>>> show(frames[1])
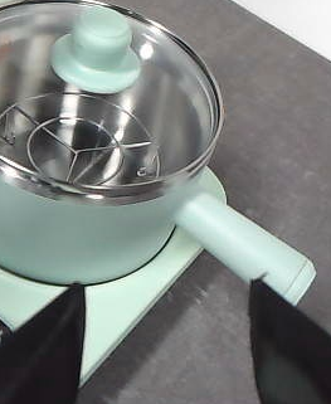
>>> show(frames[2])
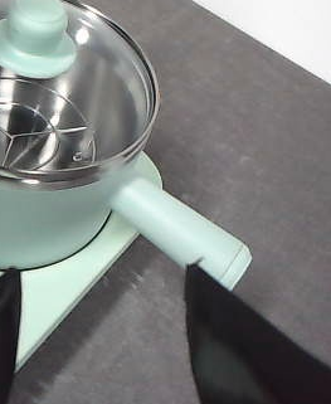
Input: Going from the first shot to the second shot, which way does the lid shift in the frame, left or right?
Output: Left
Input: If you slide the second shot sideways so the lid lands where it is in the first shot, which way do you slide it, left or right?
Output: Right
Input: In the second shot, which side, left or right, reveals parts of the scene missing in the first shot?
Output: Right
